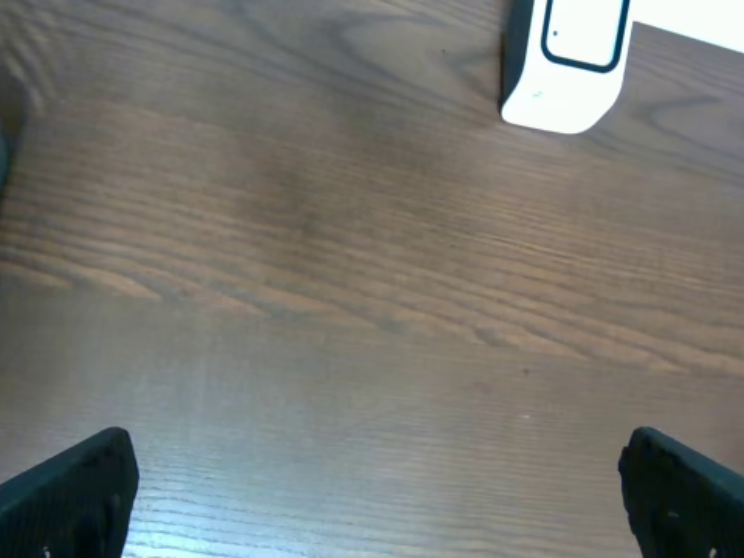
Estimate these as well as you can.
To bring the jaws onto the white barcode scanner vertically in the wrist view, the gripper should travel seven centimetres up.
